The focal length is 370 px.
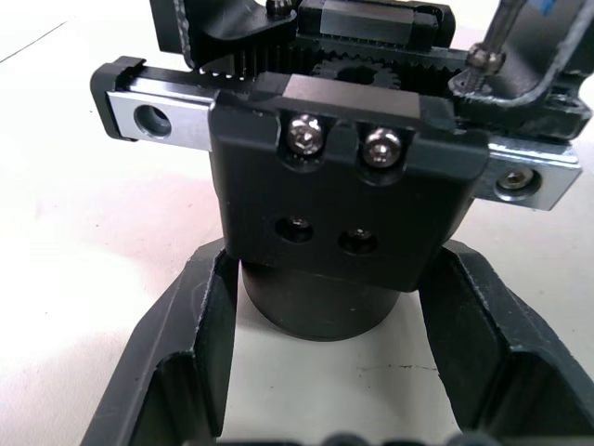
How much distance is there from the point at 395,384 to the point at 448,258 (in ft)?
0.115

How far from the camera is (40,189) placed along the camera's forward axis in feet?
0.406

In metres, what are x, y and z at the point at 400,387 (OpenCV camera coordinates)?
(0.025, 0.040, 0.087)

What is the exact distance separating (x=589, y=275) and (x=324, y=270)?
0.318 ft

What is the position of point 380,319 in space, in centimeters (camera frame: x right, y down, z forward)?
(2.1, 2.5, 9.3)

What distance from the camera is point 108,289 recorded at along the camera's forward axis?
10.0 centimetres

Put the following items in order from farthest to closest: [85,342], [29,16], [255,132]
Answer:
[29,16], [85,342], [255,132]

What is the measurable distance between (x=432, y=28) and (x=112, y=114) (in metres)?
0.060

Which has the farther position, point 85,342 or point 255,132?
point 85,342

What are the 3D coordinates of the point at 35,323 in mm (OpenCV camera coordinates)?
(-67, 26, 93)

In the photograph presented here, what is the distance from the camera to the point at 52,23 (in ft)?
0.730

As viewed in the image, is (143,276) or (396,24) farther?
(143,276)

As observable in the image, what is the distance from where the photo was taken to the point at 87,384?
8.6 centimetres

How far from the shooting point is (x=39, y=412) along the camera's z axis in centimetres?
8.2

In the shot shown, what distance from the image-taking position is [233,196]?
5.7 cm

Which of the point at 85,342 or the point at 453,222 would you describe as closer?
the point at 453,222

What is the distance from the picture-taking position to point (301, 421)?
8.2 cm

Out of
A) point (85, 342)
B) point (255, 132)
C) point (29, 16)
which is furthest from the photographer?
point (29, 16)

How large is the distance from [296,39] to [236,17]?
0.013 metres

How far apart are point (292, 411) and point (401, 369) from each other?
28 mm

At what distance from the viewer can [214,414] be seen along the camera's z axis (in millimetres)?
64

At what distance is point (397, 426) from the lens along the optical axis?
0.081m

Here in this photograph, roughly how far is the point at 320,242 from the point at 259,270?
0.073 feet
